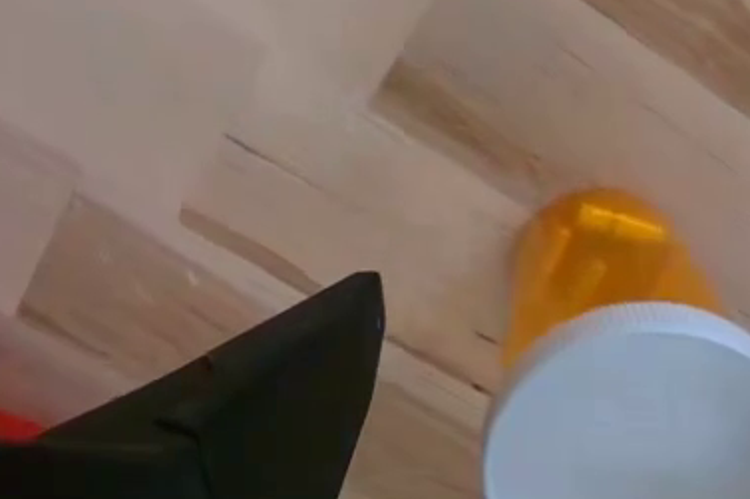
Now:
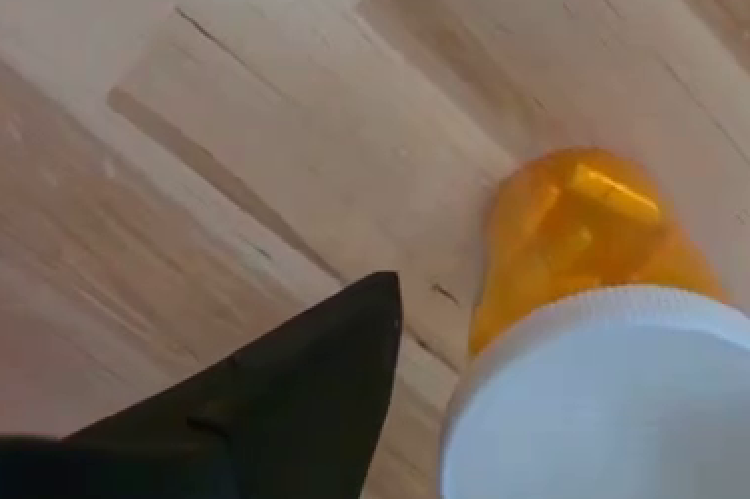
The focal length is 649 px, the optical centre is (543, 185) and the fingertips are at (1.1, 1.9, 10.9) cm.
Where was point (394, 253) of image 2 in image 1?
[434, 308]
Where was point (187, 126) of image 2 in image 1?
[247, 229]
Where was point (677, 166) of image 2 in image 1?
[673, 190]
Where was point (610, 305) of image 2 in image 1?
[611, 319]
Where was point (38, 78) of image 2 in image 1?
[122, 210]
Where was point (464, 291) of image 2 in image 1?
[499, 331]
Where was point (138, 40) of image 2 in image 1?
[194, 164]
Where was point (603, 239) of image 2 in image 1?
[616, 268]
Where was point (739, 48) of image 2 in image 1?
[705, 77]
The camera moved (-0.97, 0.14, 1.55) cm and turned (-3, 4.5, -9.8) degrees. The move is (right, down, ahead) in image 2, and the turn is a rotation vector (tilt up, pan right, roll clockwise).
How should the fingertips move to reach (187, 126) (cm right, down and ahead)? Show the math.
Match in image 1: (247, 229)
Lens distortion: small, but there's too little parallax to triangulate reliably
Depth: about 12.4 cm
Right of the camera = (x - centre x) * depth / focal length = (187 - 543) * 12.4 / 649 = -6.8 cm
Down from the camera = (y - centre y) * depth / focal length = (126 - 185) * 12.4 / 649 = -1.1 cm
Offset = (right, down, depth) - fingertips = (-6.8, -1.1, 12.4) - (1.1, 1.9, 10.9) = (-7.9, -3.0, 1.5) cm
Is that point where the fingertips would close? no
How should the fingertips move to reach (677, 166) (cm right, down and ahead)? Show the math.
Match in image 1: (673, 190)
Lens distortion: small
Corrected for the turn = (673, 190) rotated by (3, -4.5, 9.8) degrees = (621, 174)
Shift in x = 621 - 677 = -56 px
Pixels from centre = 621 - 543 = 78 px
Depth = (focal length * move right - pixels from centre * move ahead) / shift = (649 * (-0.97) - 78 * 1.55) / (-56) = (-629.53 - 120.9) / (-56) = -750.43 / (-56) = 13.4 cm
Right of the camera = (x - centre x) * depth / focal length = (677 - 543) * 13.4 / 649 = 2.8 cm
Down from the camera = (y - centre y) * depth / focal length = (166 - 185) * 13.4 / 649 = -0.4 cm
Offset = (right, down, depth) - fingertips = (2.8, -0.4, 13.4) - (1.1, 1.9, 10.9) = (1.7, -2.3, 2.5) cm
Is that point where the fingertips would close? no
